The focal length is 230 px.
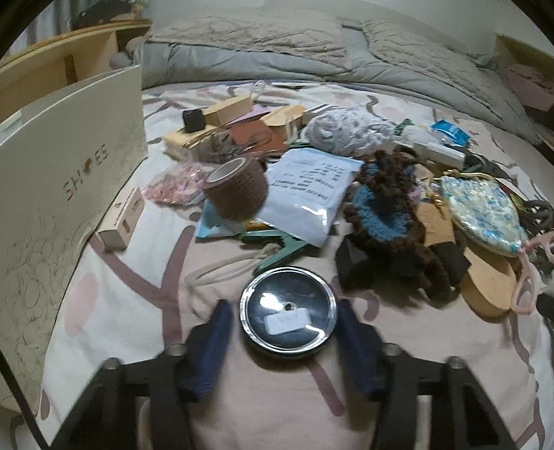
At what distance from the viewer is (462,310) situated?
108 mm

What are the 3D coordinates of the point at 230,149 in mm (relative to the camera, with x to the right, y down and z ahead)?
(-44, -72, 213)

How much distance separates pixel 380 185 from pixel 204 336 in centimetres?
11.5

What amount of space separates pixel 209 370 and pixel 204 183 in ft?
0.374

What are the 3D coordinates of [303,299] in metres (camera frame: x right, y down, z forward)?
(0.013, 0.035, 0.107)

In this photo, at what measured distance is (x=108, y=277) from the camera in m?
0.123

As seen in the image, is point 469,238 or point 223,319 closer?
point 223,319

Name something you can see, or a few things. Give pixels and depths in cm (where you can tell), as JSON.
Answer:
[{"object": "pink scissors", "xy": [524, 262]}, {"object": "bed sheet", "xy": [139, 289], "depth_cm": 11.9}, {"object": "white box", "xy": [56, 168]}]

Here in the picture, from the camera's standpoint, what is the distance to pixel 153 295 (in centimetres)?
11.7

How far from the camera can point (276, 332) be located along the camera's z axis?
0.095 m

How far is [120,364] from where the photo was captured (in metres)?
0.060

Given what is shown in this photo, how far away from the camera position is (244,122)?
10.20 inches

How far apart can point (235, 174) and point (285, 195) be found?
0.123ft

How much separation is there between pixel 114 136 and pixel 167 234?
11.5cm

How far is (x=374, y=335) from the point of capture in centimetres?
8.1

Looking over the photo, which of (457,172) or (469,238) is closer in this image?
(469,238)

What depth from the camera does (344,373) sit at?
0.296ft
